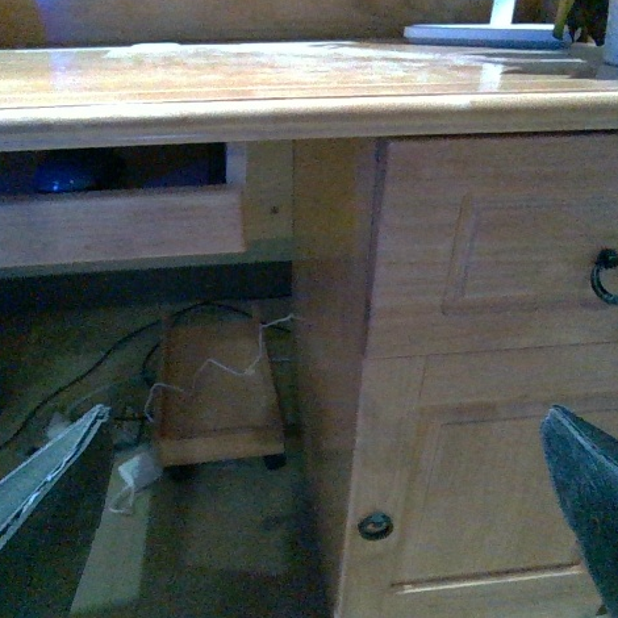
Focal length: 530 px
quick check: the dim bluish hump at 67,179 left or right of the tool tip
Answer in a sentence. To grasp the dim bluish hump at 67,179, the jaws have to slide left.
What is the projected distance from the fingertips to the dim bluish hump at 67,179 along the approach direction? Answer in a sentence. For the fingertips to be even with the dim bluish hump at 67,179, the arm must advance 0.289 m.
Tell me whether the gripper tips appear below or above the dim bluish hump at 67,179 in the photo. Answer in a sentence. In the photo, the gripper tips are below the dim bluish hump at 67,179.
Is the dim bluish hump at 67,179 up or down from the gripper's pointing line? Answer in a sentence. In the tool frame, pointing straight at the dim bluish hump at 67,179 requires the gripper to move down.
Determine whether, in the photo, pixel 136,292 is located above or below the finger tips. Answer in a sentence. In the photo, pixel 136,292 is above the finger tips.
